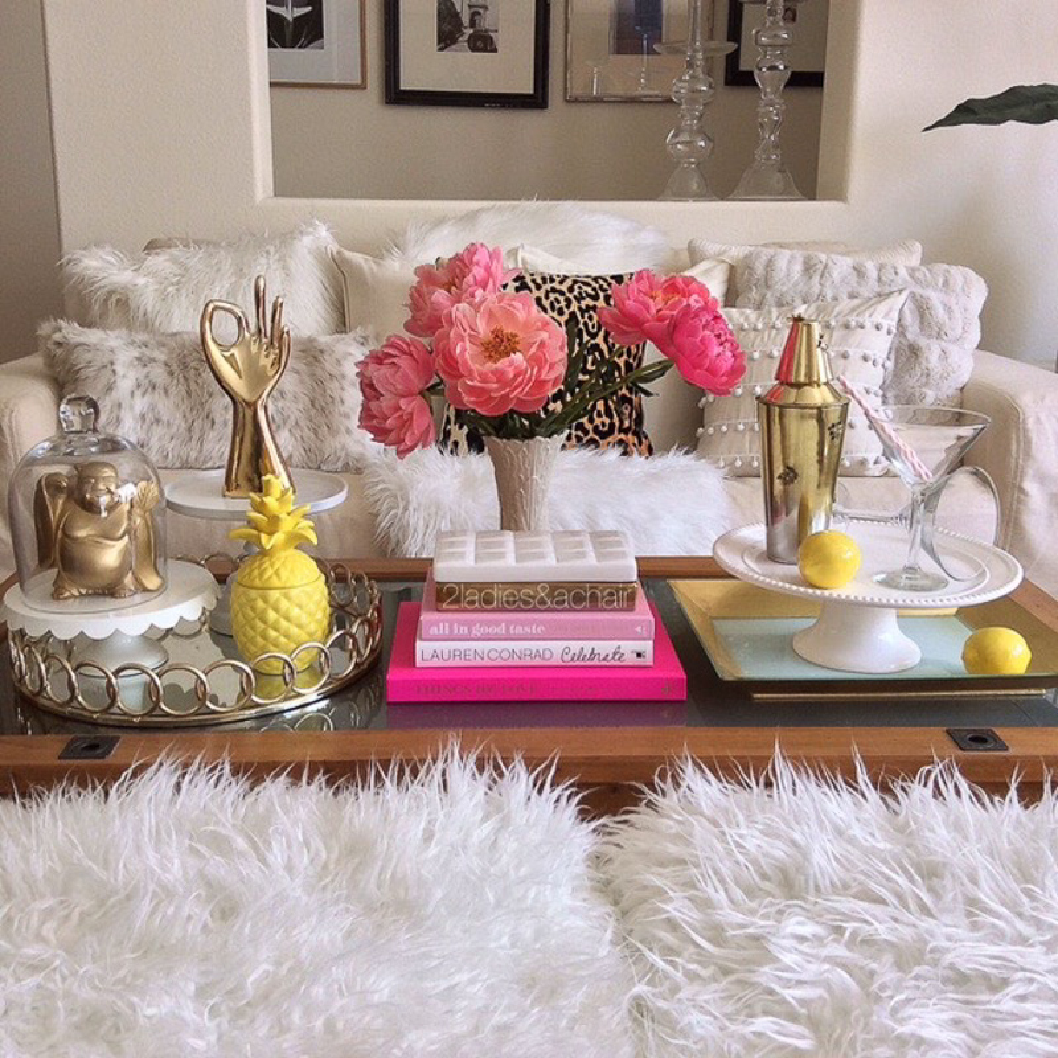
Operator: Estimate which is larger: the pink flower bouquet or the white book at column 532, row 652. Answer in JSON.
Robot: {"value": "pink flower bouquet"}
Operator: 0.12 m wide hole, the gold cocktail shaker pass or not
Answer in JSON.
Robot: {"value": true}
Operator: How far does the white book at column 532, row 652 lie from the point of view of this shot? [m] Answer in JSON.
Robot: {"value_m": 1.90}
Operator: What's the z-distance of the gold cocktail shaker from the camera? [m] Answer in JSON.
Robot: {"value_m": 2.01}
